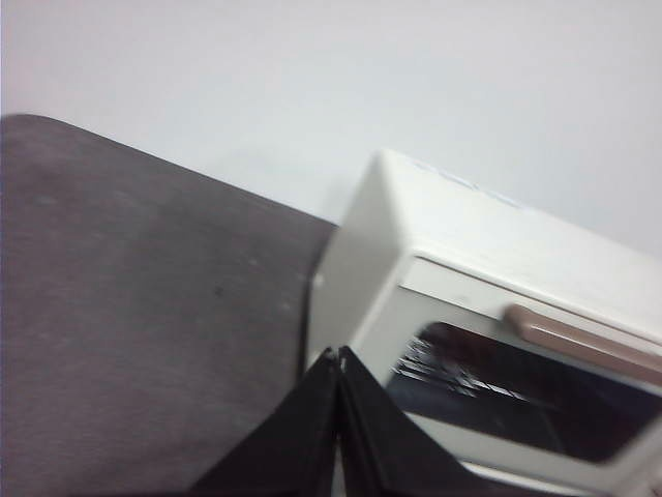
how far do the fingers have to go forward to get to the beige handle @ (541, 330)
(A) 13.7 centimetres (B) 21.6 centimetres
(A) 13.7 centimetres
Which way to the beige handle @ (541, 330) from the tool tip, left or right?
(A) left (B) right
(B) right
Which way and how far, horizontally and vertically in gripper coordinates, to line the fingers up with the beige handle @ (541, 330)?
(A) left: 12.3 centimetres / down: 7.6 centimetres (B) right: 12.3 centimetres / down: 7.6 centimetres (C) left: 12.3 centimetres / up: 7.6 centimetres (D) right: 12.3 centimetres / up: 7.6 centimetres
(B) right: 12.3 centimetres / down: 7.6 centimetres
